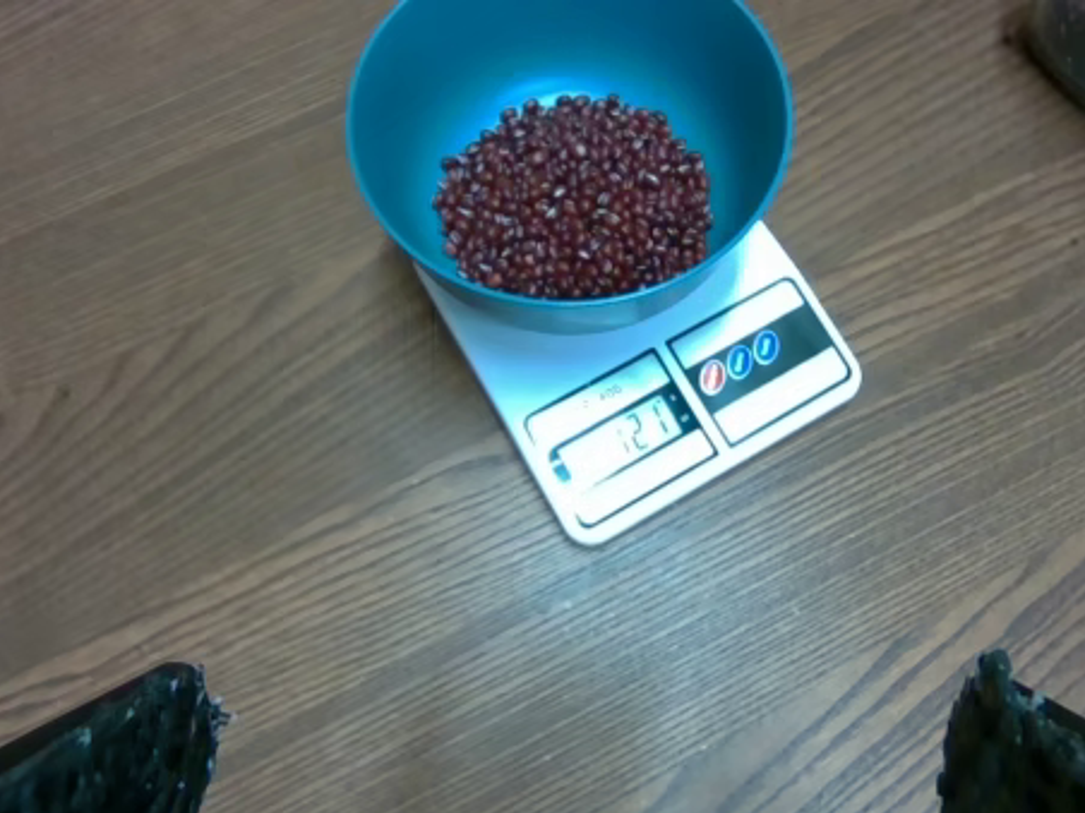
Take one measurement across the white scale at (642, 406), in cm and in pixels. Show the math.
Real size ≈ 15.3 cm
Edges: (499, 416), (784, 253)
Size in the image = sqrt((784 - 499)^2 + (416 - 253)^2) = 328 px
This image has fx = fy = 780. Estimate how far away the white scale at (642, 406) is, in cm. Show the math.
Depth = focal length * real size / size in the image = 780 * 15.3 / 328 = 36.4 cm
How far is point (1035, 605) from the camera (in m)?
0.339
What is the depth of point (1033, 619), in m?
0.337
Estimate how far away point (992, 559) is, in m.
0.345
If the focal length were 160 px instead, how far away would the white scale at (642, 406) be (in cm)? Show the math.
Depth = focal length * real size / size in the image = 160 * 15.3 / 328 = 7.5 cm
